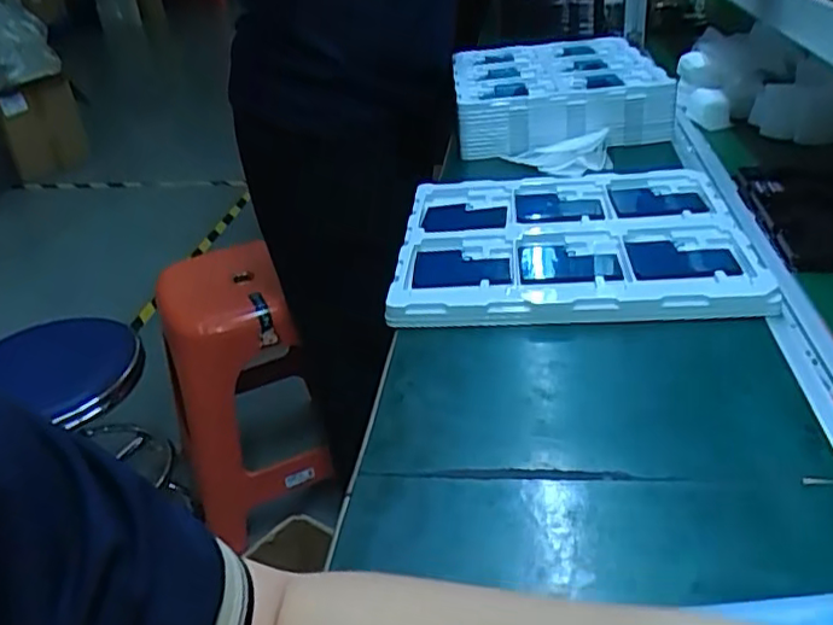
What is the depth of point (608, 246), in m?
0.69
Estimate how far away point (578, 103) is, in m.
1.03
